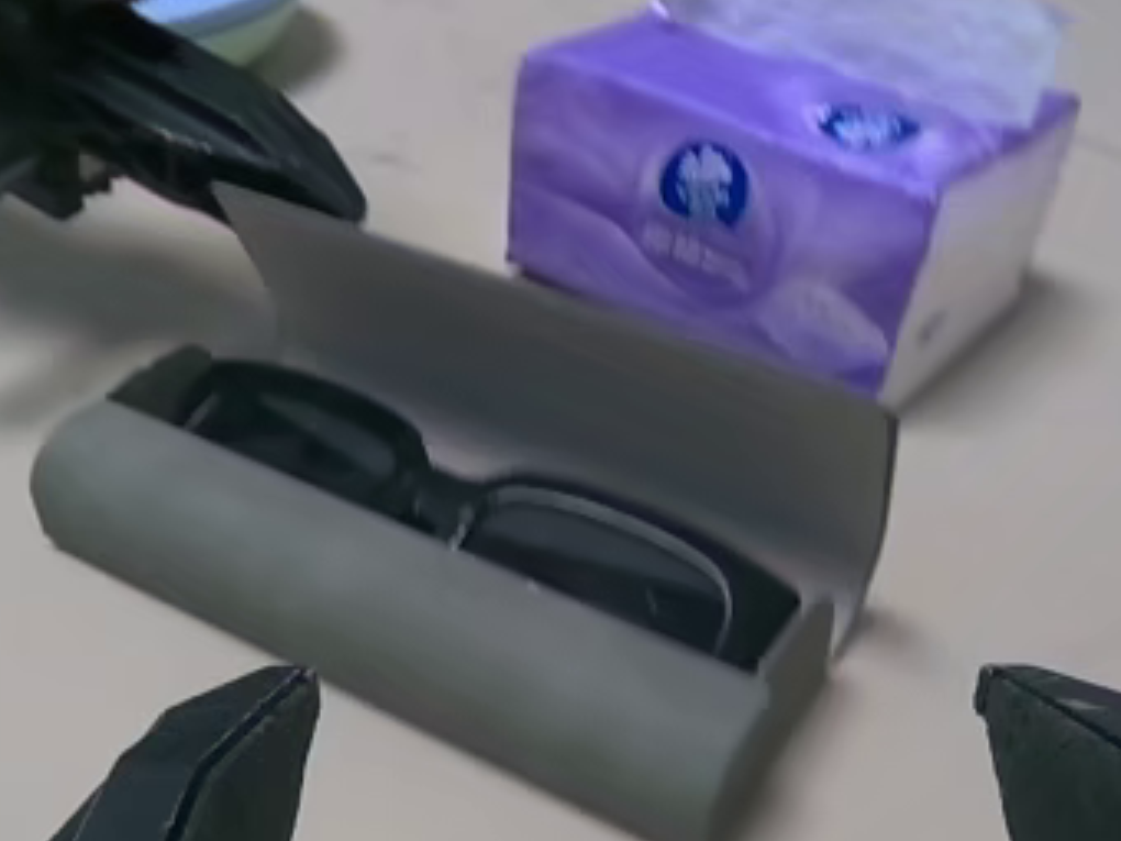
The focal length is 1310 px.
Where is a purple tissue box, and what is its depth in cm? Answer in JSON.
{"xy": [839, 232], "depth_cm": 30.0}
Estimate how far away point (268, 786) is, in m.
0.11
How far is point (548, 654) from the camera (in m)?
0.22
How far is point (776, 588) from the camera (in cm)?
23.3
